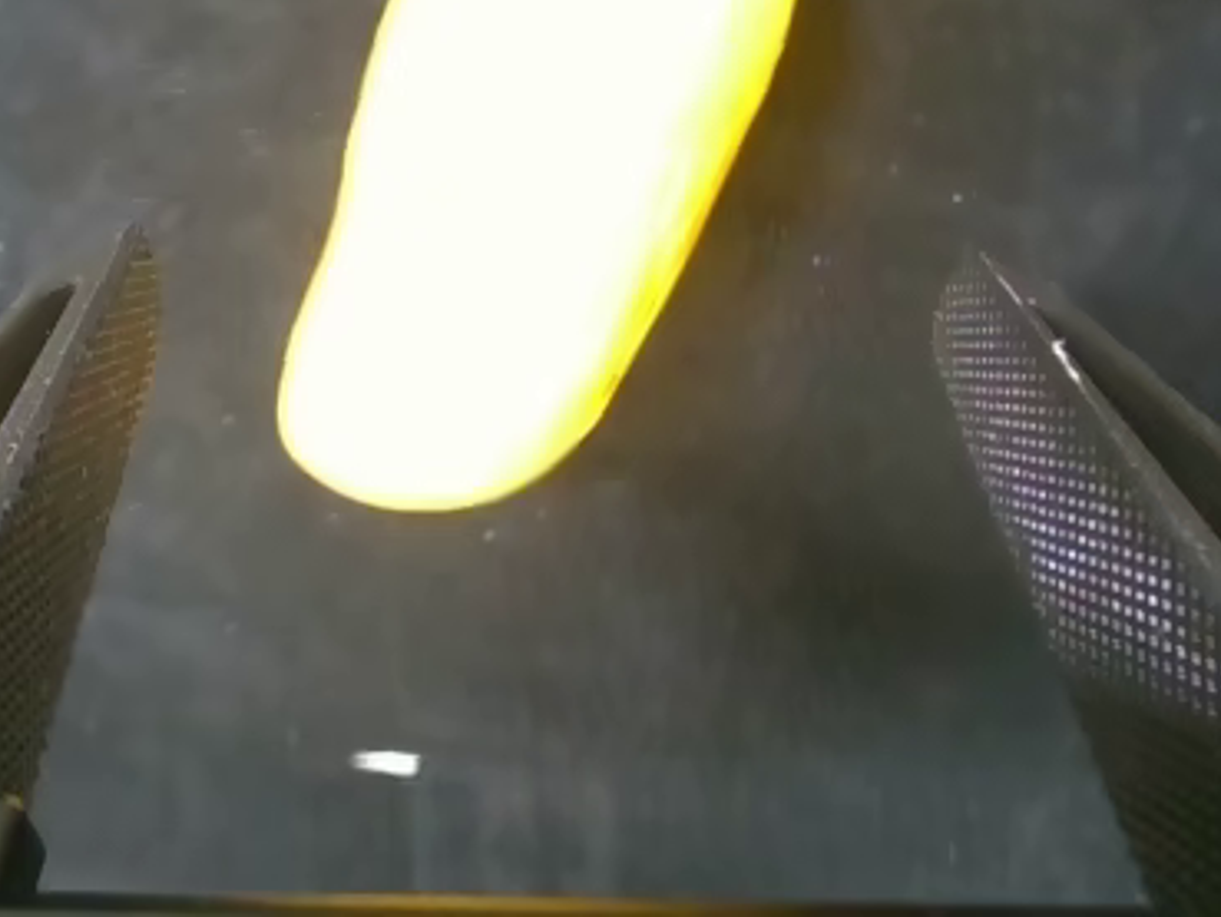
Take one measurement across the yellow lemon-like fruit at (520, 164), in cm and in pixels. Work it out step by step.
Actual span ≈ 5.6 cm
Opposite edges: (361, 89), (690, 245)
Apparent span = √((690 - 361)² + (245 - 89)²) = 364 px
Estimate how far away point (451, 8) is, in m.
0.155
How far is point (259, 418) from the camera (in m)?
0.230
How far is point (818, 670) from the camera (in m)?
0.230
